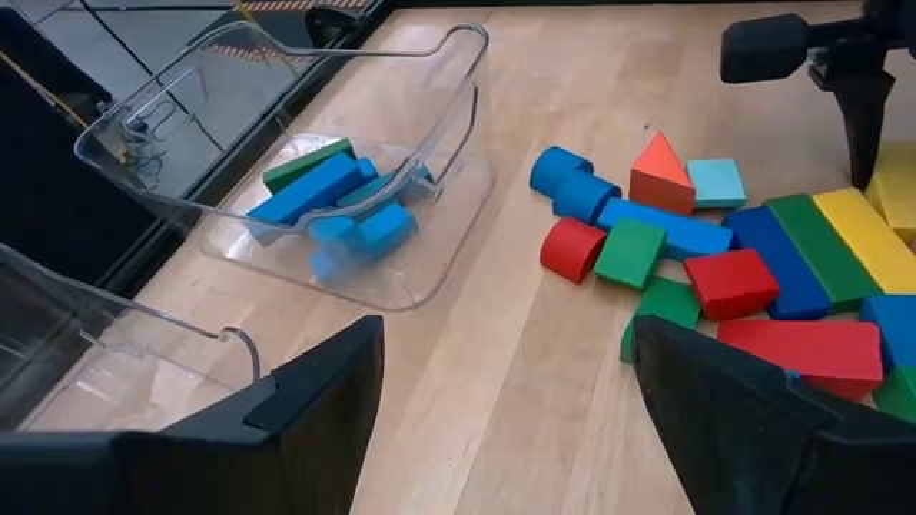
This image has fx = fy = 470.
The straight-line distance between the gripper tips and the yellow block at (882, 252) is 246 millimeters.
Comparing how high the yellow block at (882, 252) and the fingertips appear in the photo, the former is higher.
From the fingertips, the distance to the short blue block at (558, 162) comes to 234 millimeters.
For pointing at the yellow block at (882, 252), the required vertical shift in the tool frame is down.
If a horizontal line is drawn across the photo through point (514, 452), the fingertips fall above it.
